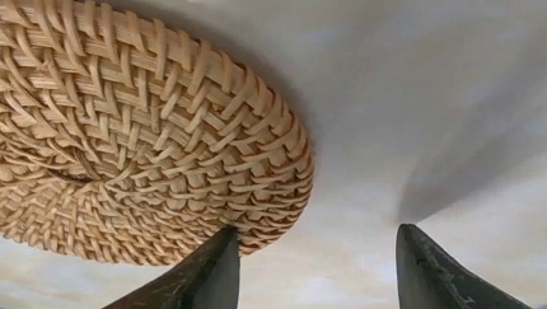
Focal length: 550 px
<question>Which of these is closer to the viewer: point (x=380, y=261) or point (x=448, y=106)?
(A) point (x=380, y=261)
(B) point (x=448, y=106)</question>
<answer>B</answer>
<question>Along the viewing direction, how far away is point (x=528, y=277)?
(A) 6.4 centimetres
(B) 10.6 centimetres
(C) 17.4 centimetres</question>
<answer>C</answer>
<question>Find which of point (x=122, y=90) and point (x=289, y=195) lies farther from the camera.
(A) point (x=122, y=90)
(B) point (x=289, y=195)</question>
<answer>B</answer>
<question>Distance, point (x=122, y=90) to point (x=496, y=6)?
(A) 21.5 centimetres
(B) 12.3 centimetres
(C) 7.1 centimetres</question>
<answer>C</answer>
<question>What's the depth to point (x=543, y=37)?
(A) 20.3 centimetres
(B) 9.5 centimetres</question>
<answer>B</answer>
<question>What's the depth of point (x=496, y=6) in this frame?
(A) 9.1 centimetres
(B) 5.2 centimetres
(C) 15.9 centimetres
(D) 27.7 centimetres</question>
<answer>A</answer>
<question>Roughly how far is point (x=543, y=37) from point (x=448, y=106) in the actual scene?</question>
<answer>2.4 centimetres</answer>
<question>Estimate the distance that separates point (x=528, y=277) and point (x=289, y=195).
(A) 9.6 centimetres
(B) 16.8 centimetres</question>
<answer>A</answer>
